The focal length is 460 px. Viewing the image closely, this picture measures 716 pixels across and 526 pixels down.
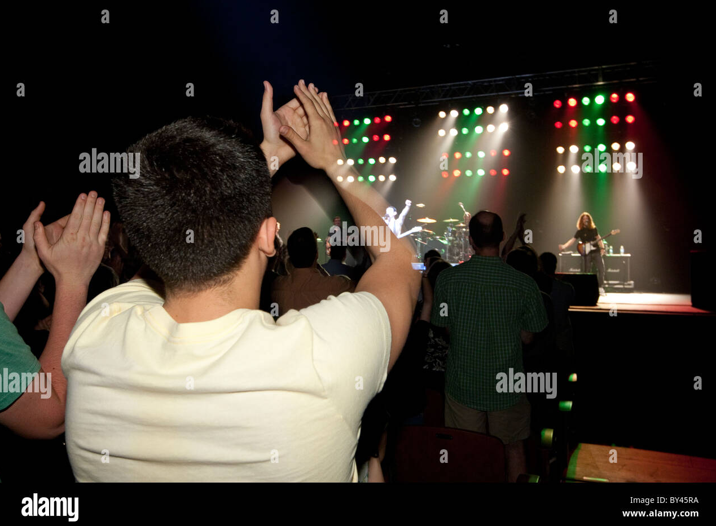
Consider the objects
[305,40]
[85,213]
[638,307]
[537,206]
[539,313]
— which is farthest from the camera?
[537,206]

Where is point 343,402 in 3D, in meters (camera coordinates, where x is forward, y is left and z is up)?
(0.78, 0.02, -0.24)

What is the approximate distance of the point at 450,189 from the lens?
1196cm

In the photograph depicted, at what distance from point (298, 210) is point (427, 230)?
357 centimetres

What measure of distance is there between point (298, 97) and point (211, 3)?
170 inches

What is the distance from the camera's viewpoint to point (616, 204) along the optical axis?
11.0 meters

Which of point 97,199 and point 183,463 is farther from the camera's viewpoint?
point 97,199

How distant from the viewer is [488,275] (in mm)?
2955

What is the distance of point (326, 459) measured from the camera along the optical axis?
0.77 metres

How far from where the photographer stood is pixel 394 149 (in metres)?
11.1

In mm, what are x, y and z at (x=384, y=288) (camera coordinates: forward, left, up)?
(893, -52, -50)

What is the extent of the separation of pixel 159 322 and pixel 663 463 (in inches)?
101

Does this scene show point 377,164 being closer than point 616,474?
No

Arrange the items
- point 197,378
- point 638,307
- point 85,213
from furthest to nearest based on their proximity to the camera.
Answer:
point 638,307 > point 85,213 > point 197,378

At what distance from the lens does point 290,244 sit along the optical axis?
3.12m

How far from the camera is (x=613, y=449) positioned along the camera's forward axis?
2.44m

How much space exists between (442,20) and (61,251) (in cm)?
582

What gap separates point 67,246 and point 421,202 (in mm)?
11379

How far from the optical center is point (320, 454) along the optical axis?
0.77 m

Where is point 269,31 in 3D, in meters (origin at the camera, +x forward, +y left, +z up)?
(5.32, 1.03, 2.68)

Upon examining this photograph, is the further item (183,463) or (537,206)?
(537,206)

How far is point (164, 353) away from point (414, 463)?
1592 millimetres

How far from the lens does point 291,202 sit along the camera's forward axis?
40.8 ft
